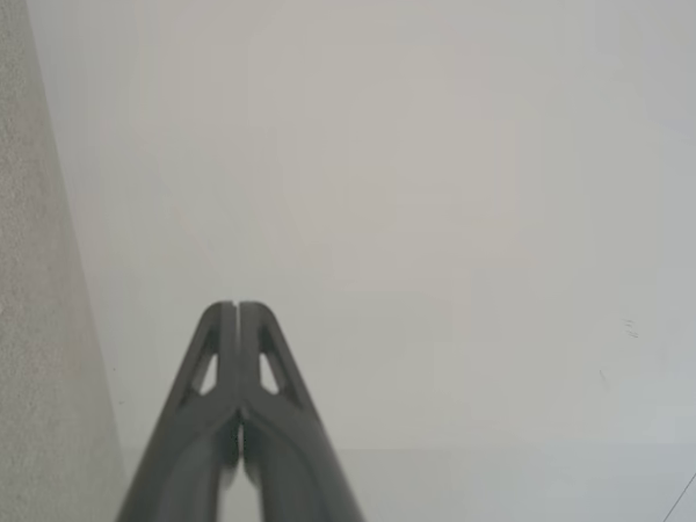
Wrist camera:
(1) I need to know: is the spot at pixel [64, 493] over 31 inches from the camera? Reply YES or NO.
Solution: NO.
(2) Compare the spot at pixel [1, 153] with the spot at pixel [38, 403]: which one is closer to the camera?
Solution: The spot at pixel [1, 153].
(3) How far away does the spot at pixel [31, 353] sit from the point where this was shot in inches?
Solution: 11.8 inches.
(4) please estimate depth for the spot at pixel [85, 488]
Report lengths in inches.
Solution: 16.2 inches.
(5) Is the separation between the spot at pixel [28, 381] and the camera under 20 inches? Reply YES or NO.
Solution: YES.
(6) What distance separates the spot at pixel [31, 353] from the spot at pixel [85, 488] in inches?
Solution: 6.5 inches.
